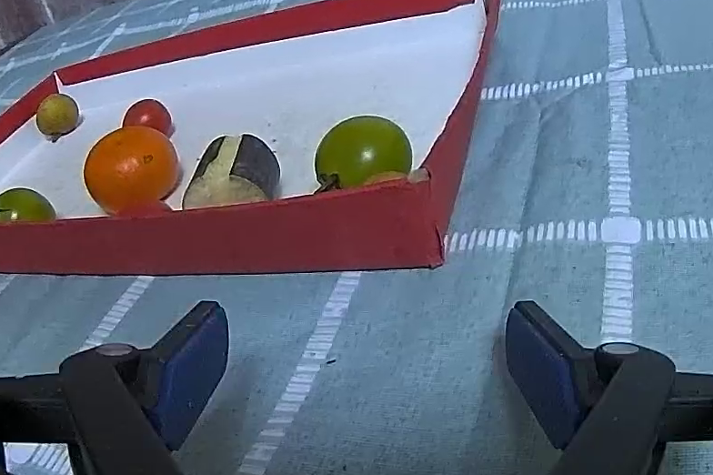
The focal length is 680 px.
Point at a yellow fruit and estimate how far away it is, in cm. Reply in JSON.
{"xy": [58, 113], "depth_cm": 41.8}
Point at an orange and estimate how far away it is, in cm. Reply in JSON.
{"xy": [131, 167], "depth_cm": 29.4}
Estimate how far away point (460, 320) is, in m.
0.195
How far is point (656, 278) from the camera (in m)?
0.184
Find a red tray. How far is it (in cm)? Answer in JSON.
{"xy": [195, 247], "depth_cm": 24.1}
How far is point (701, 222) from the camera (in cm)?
19.6
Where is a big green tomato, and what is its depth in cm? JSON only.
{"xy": [363, 149], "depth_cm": 24.0}
